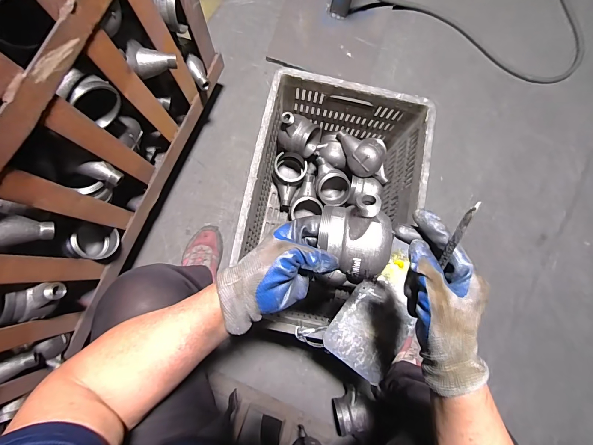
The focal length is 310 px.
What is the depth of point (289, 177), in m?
0.755
